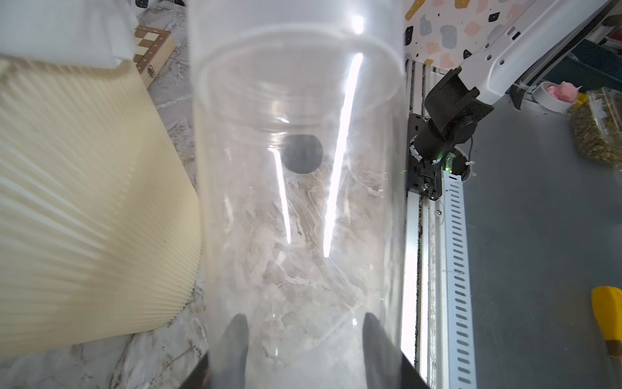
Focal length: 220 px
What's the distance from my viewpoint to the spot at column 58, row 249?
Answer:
Approximately 96 millimeters.
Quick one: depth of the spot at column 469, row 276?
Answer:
Approximately 365 millimeters.
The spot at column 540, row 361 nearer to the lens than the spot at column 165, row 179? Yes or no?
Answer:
No.
